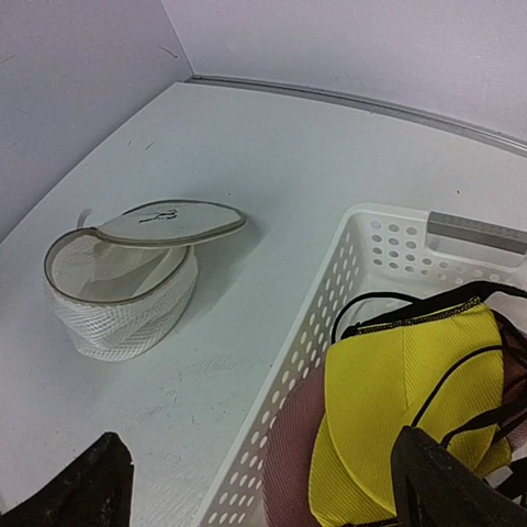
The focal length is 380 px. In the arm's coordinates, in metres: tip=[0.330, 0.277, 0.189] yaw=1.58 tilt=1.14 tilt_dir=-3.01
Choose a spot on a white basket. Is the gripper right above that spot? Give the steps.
White basket: pixel (411, 402)
Going straight down, the gripper lands at: (326, 485)
Error right in the picture: about 0.057 m
Error up in the picture: about 0.047 m
Picture right, in the arm's axes = (cos(yaw), sin(yaw)) = (cos(1.58), sin(1.58)) = (-0.009, 1.000)
Picture up, in the arm's axes = (-sin(yaw), cos(yaw)) = (-1.000, -0.009)
Move = error right * picture right + error up * picture up = 0.057 * (-0.009, 1.000) + 0.047 * (-1.000, -0.009) = (-0.048, 0.057) m
Goal = tip + move = (0.330, 0.277) + (-0.048, 0.057) = (0.282, 0.334) m
Distance to move = sqrt((-0.048)^2 + 0.057^2) = 0.075 m
Lined up (within 0.02 m)? 0.075 >= 0.02, so no
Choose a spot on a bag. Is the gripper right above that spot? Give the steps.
Bag: pixel (384, 401)
Going straight down, the gripper lands at: (326, 485)
Error right in the picture: about 0.040 m
Error up in the picture: about 0.051 m
Picture right, in the arm's axes = (cos(yaw), sin(yaw)) = (cos(1.58), sin(1.58)) = (-0.009, 1.000)
Picture up, in the arm's axes = (-sin(yaw), cos(yaw)) = (-1.000, -0.009)
Move = error right * picture right + error up * picture up = 0.040 * (-0.009, 1.000) + 0.051 * (-1.000, -0.009) = (-0.051, 0.040) m
Goal = tip + move = (0.330, 0.277) + (-0.051, 0.040) = (0.279, 0.317) m
Distance to move = sqrt((-0.051)^2 + 0.040^2) = 0.065 m
Lined up (within 0.02 m)? 0.065 >= 0.02, so no
